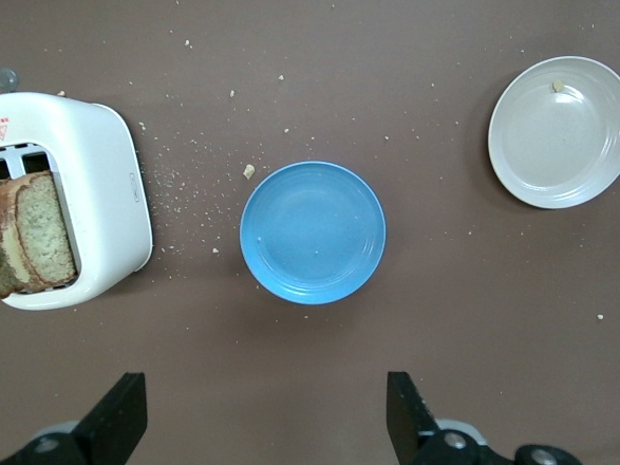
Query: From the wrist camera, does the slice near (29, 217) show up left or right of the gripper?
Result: left
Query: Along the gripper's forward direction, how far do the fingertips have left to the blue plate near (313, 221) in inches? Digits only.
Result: 16.2
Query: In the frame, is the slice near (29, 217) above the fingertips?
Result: yes
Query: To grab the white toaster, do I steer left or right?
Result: left
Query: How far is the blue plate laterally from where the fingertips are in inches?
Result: right: 1.4
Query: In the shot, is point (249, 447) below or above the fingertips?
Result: below
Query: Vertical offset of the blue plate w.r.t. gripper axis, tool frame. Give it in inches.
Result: up: 1.3
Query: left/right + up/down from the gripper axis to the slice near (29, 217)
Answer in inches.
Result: left: 8.9, up: 2.1
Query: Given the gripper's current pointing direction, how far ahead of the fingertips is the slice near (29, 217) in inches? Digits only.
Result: 8.0
